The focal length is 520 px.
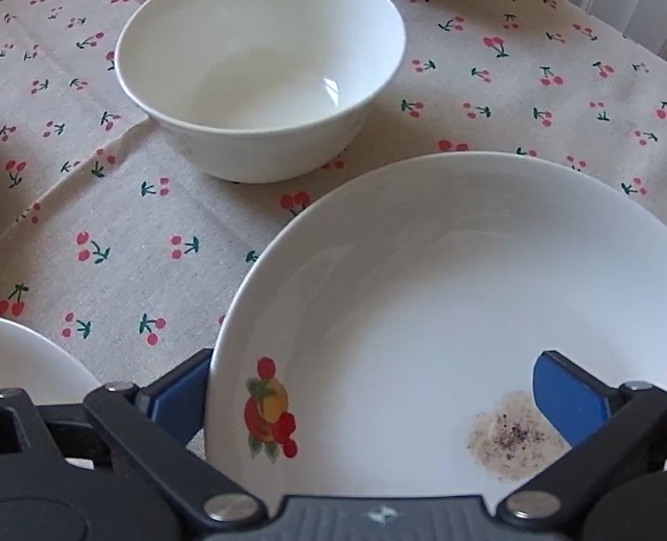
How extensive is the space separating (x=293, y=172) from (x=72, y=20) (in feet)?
0.693

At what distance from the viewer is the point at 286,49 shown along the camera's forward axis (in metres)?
0.223

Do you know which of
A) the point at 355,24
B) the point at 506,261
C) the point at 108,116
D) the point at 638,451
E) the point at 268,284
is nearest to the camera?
the point at 638,451

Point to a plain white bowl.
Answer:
[260,74]

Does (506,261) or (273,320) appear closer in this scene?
(273,320)

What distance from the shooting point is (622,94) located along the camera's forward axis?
9.60 inches

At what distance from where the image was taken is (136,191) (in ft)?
0.679

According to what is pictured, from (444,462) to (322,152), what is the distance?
0.112m

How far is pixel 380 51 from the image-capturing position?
0.620 ft

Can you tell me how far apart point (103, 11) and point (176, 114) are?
141 mm

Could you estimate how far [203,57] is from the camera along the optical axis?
0.212m

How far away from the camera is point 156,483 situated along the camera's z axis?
6.9 cm

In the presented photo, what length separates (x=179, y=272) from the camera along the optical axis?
0.190 meters

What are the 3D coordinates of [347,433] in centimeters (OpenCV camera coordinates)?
(0.4, 4.9, 15.0)

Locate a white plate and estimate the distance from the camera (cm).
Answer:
[457, 280], 17.1 cm

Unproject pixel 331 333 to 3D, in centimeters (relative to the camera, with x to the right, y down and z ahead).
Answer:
(-0.1, 2.0, 16.0)

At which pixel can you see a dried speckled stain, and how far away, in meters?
(510, 433), 0.152 meters

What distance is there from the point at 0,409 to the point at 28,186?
161 millimetres

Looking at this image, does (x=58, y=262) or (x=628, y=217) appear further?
(x=58, y=262)

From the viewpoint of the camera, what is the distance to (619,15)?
57.1cm
